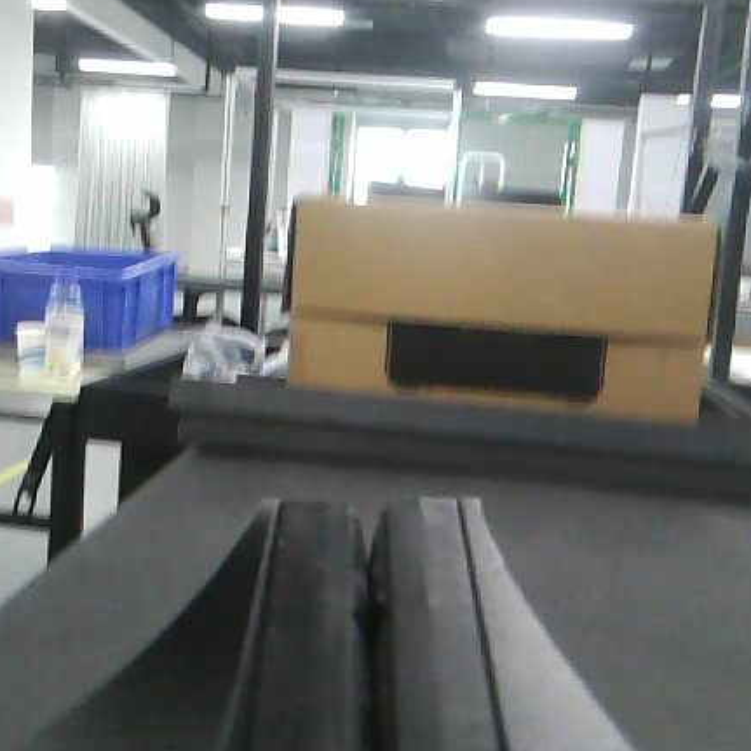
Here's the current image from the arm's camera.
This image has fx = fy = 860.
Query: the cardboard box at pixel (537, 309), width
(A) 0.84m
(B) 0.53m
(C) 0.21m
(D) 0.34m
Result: C
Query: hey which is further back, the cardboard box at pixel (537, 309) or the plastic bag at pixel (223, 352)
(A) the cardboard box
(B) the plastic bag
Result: B
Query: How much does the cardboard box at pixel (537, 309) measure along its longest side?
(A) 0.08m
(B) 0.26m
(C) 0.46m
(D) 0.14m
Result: C
